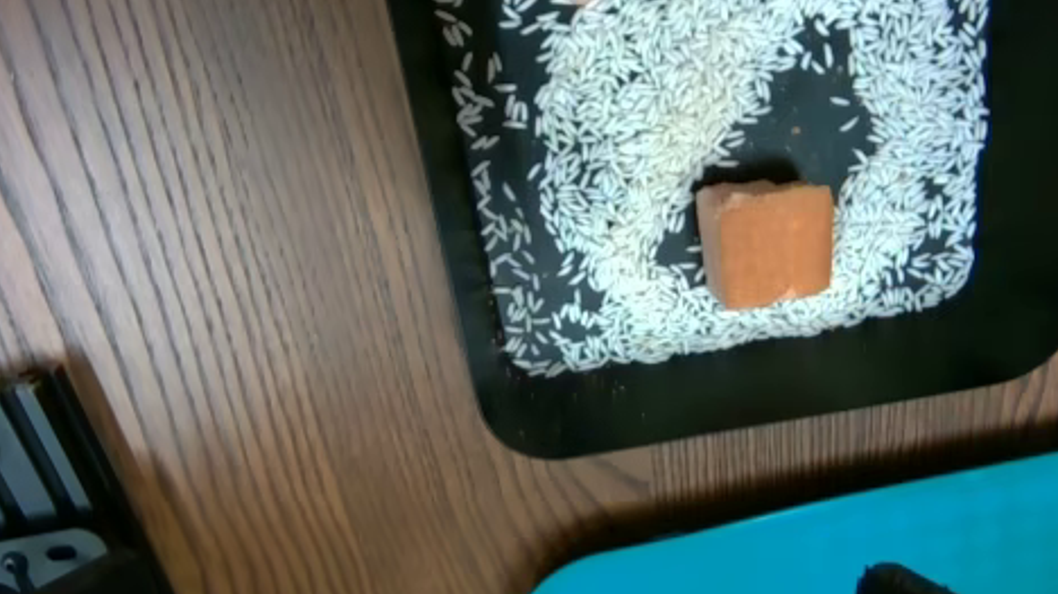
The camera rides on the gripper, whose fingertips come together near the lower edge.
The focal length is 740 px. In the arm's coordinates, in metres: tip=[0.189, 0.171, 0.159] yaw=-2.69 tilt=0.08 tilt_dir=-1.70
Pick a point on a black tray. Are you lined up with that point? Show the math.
Black tray: pixel (964, 344)
Where the gripper would land: (484, 246)
Offset right in the picture ≈ 0.172 m
Offset up in the picture ≈ -0.035 m
Picture right, in the arm's axes = (cos(yaw), sin(yaw)) = (cos(-2.69), sin(-2.69)) = (-0.900, -0.436)
Picture up, in the arm's axes = (-sin(yaw), cos(yaw)) = (0.436, -0.900)
Move = offset right × picture right + offset up × picture up = 0.172 × (-0.900, -0.436) + (-0.035) × (0.436, -0.900) = (-0.170, -0.043) m
Goal = tip + move = (0.189, 0.171) + (-0.170, -0.043) = (0.019, 0.128) m
Distance to move = √((-0.170)² + (-0.043)²) = 0.175 m
Lined up (within 0.02 m)? 0.175 ≥ 0.02, so no
